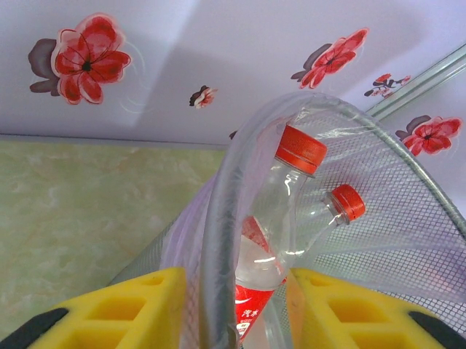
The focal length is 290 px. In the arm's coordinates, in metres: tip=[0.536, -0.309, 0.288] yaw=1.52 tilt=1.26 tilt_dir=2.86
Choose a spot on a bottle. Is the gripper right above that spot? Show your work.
Bottle: at (267, 247)
Spot straight below the gripper: (71, 346)
Gap right in the image ≈ 0.048 m
Gap up in the image ≈ 0.033 m
Image right, in the arm's axes = (cos(yaw), sin(yaw)) = (cos(1.52), sin(1.52)) = (0.051, 0.999)
Image up, in the arm's axes = (-sin(yaw), cos(yaw)) = (-0.999, 0.051)
Move = gap right × image right + gap up × image up = 0.048 × (0.051, 0.999) + 0.033 × (-0.999, 0.051) = (-0.031, 0.050) m
New position = tip + move = (0.536, -0.309) + (-0.031, 0.050) = (0.505, -0.259) m
Length of the move = √((-0.031)² + 0.050²) = 0.059 m
Lined up (within 0.02 m)? 0.059 ≥ 0.02, so no
